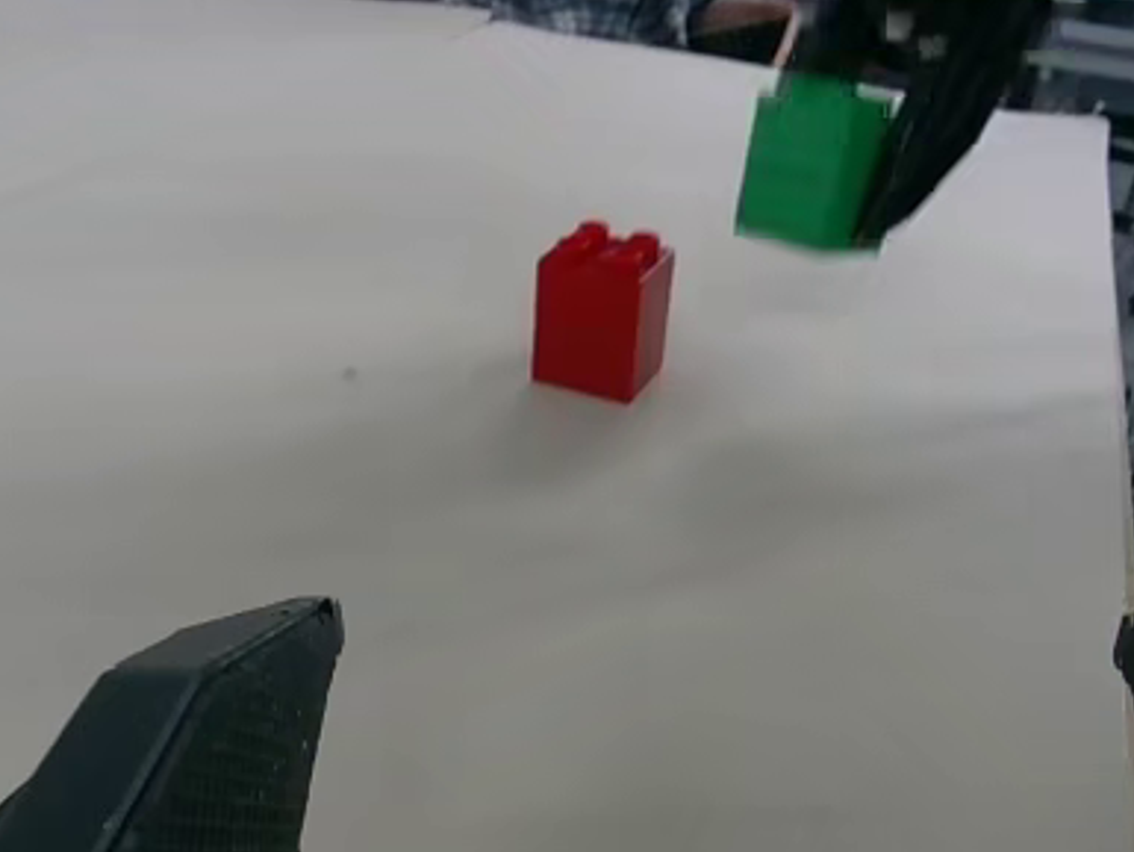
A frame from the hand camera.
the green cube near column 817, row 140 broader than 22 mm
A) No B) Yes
B)
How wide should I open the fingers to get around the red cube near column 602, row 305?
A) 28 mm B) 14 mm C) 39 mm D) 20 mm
C)
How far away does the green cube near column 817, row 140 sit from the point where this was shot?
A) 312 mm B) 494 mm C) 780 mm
A)
